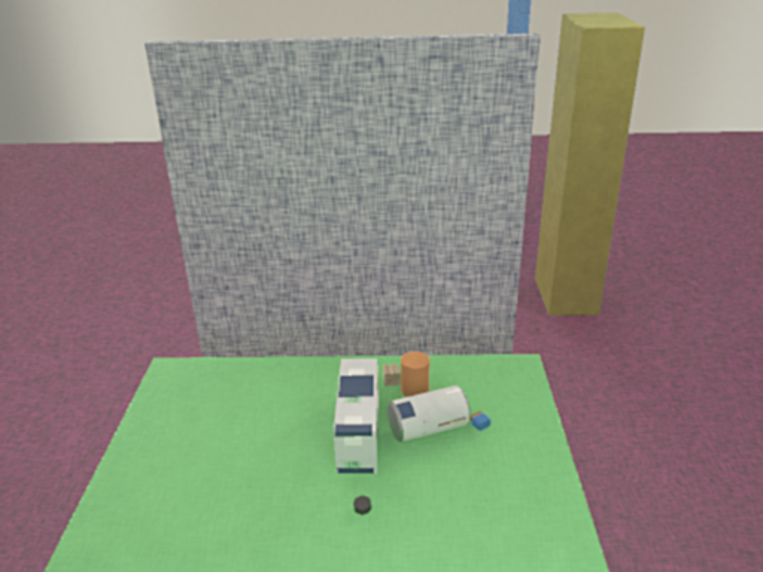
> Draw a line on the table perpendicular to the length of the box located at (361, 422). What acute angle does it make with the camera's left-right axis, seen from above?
1°
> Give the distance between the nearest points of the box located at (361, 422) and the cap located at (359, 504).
5.5 cm
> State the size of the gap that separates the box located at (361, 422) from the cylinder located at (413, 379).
4.3 cm
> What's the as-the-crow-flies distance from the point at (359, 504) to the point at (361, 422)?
11.7 cm
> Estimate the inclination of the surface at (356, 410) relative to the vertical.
90°
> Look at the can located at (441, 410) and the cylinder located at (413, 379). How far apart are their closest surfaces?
4.4 cm
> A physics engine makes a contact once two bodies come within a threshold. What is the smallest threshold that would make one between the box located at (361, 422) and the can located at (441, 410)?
1.7 cm
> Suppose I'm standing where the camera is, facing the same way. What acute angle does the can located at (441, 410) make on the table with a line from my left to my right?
19°
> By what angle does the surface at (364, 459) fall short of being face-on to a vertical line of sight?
90°
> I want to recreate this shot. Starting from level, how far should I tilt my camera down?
30°
